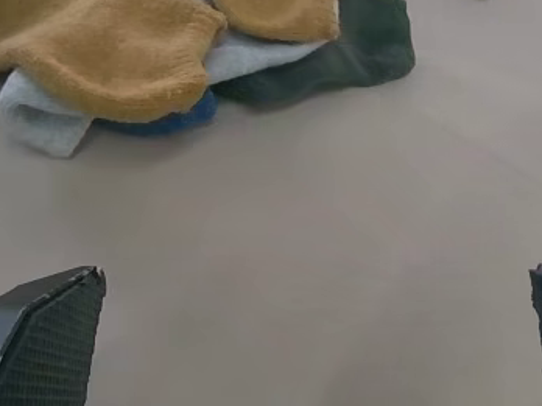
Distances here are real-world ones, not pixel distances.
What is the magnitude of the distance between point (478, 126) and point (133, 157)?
19.3 centimetres

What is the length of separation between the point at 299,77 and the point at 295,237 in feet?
0.31

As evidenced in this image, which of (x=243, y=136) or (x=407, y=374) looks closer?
(x=407, y=374)

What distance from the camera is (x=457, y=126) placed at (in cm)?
33.6

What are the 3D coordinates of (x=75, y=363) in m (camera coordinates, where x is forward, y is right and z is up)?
(0.087, -0.028, -0.023)

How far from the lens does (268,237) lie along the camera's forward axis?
0.788ft

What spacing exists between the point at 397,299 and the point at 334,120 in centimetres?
11.4

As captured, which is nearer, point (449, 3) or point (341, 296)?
point (341, 296)

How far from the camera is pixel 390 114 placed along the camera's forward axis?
1.079ft

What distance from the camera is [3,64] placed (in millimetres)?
251

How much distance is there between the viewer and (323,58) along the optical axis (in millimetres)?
312

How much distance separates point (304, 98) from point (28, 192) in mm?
149

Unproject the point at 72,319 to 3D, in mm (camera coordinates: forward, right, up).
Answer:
(86, -28, -17)

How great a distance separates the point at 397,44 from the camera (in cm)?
36.2

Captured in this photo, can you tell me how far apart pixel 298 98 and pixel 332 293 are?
0.412 feet

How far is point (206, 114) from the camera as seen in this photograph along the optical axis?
0.27 metres

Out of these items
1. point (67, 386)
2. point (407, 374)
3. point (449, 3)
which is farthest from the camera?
point (449, 3)

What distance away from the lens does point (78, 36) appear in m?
0.24

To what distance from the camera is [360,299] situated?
0.743 feet

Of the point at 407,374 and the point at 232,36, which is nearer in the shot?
the point at 407,374

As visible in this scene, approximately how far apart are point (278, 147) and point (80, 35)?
0.10m

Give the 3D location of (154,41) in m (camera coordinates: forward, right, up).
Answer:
(0.251, -0.047, 0.066)

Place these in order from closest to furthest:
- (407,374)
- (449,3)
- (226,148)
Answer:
(407,374)
(226,148)
(449,3)
